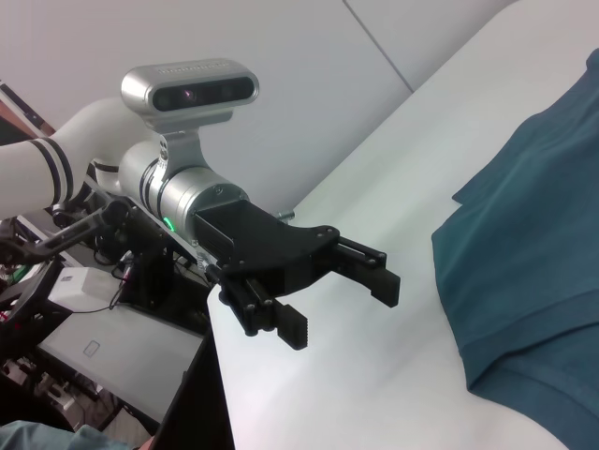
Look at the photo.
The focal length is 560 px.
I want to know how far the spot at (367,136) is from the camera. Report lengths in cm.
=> Along the camera's viewing axis, the spot at (367,136) is 84.9 centimeters out.
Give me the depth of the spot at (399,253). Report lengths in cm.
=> From the lens, the spot at (399,253) is about 52.2 centimeters away.
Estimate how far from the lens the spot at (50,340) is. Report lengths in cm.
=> From where the picture was taken, the spot at (50,340) is about 166.5 centimeters away.
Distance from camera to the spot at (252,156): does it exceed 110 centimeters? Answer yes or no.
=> no
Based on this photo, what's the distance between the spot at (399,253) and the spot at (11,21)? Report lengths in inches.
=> Measured point to point, the spot at (399,253) and the spot at (11,21) are 21.4 inches apart.
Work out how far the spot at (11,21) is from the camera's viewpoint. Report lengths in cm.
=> The spot at (11,21) has a depth from the camera of 68.9 centimeters.
